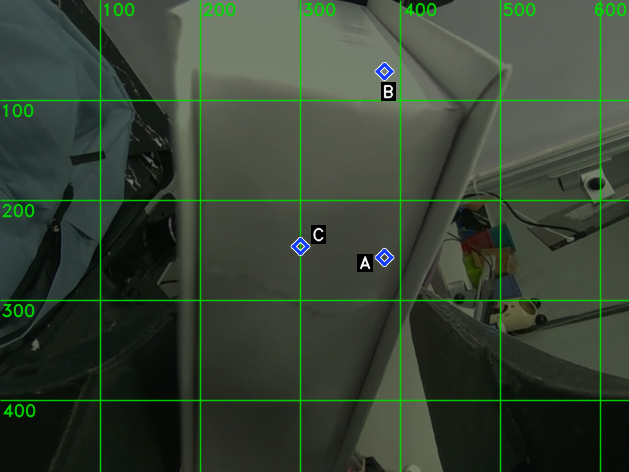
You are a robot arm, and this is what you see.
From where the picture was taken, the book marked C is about 0.073 m away.
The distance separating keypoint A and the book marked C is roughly 0.015 m.
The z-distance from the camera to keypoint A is 0.075 m.
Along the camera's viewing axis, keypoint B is 0.072 m out.
